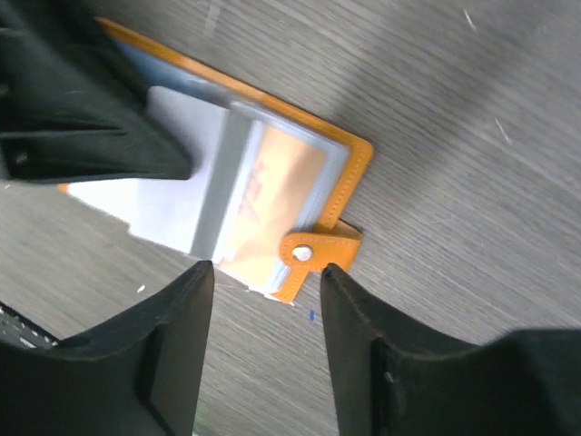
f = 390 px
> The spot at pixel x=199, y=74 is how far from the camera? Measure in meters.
About 0.189 m.
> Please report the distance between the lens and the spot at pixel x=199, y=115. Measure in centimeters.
Around 18.3 cm.
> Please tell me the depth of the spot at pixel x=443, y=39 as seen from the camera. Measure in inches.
Somewhere near 6.4 in.
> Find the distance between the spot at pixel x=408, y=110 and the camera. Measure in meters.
That's 0.177 m.
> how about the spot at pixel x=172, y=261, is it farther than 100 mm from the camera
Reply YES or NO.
YES
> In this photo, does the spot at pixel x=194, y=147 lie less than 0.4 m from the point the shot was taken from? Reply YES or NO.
YES
